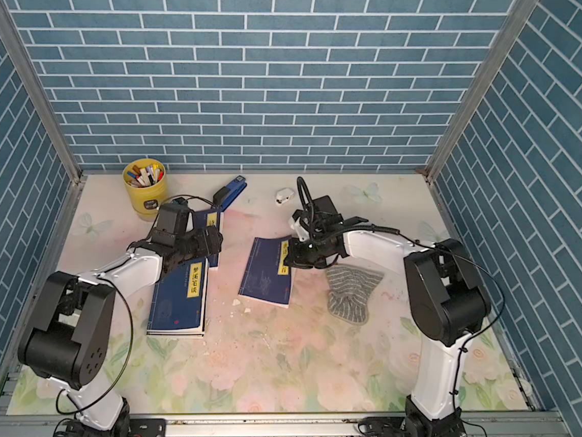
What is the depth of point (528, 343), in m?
0.868
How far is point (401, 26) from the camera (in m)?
0.904
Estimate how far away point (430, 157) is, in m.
1.244
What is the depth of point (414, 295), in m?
0.548
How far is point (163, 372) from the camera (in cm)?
83.8
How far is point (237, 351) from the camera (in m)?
0.870
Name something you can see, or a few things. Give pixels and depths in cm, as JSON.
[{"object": "blue black stapler", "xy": [225, 196], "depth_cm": 112.2}]
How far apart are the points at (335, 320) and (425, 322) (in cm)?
39.1
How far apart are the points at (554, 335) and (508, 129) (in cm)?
48.4
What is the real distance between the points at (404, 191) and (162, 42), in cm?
85.6
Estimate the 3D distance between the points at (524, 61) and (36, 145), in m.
1.269
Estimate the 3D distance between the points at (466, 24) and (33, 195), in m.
1.198
